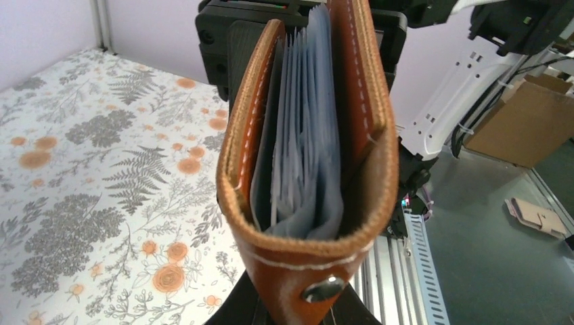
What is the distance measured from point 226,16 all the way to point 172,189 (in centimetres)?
42.4

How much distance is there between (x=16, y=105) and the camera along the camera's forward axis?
1.769 feet

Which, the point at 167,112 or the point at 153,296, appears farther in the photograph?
the point at 167,112

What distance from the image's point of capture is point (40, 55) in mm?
621

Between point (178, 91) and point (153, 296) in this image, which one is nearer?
point (153, 296)

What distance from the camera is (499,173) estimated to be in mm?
828

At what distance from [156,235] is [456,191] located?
66.9 cm

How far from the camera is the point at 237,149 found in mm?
57

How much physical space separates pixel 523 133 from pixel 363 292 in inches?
27.69

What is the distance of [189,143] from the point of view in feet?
1.936

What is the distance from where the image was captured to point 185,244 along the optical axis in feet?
1.437

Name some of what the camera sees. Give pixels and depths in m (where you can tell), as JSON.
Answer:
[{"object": "cardboard box", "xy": [521, 122], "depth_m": 0.790}, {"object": "metal snap", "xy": [324, 290]}]

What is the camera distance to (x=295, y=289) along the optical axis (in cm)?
5.5

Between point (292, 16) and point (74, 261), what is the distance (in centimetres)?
42.4

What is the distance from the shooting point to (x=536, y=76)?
2.363 feet

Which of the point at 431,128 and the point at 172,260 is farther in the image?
the point at 431,128

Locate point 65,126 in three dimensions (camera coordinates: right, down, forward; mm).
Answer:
(-410, -64, 534)

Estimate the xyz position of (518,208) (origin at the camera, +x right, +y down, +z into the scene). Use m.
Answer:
(0.557, 0.114, 0.702)
